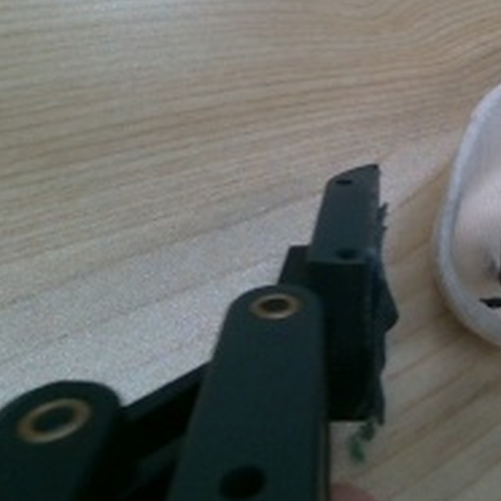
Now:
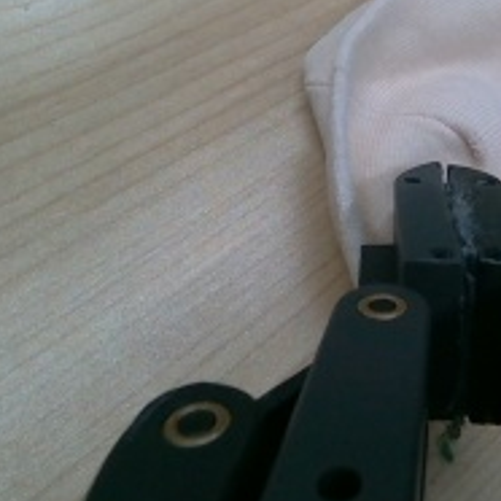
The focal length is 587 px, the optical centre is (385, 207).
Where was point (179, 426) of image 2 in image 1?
on the gripper
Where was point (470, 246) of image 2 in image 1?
on the gripper
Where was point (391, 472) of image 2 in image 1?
on the gripper
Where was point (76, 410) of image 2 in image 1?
out of view
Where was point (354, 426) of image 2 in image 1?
on the gripper
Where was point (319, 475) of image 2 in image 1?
on the gripper
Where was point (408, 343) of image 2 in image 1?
on the gripper
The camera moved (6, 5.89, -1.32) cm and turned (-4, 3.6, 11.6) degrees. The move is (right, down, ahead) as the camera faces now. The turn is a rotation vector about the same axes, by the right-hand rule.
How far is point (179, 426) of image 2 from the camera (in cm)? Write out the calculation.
Same point in image 1: it moves with the camera, so can't triangulate
Depth by eye ≈ 5.8 cm
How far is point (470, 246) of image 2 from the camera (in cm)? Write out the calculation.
Same point in image 1: it moves with the camera, so can't triangulate
Depth by eye ≈ 8.1 cm
